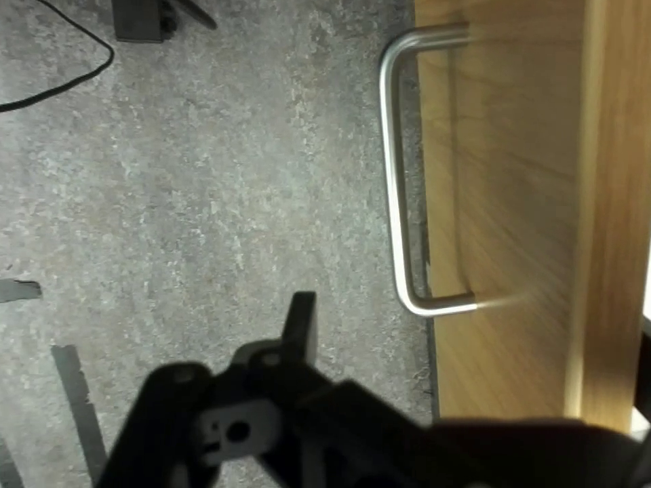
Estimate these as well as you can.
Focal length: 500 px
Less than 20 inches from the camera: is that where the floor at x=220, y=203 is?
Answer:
no
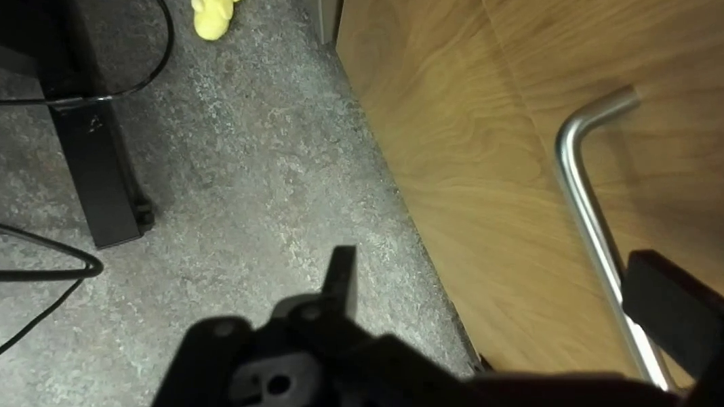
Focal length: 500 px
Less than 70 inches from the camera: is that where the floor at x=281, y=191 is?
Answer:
yes
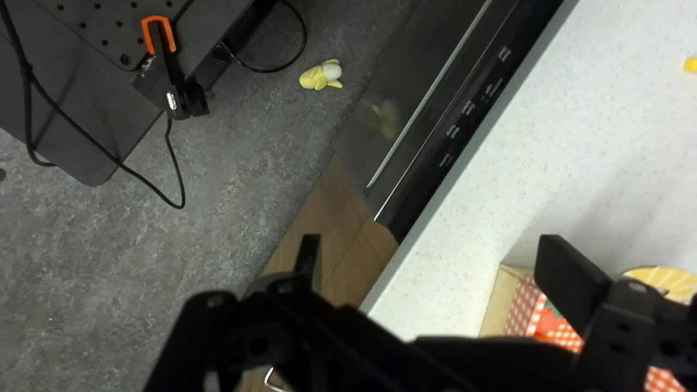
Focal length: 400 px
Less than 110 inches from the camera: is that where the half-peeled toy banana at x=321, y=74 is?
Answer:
yes
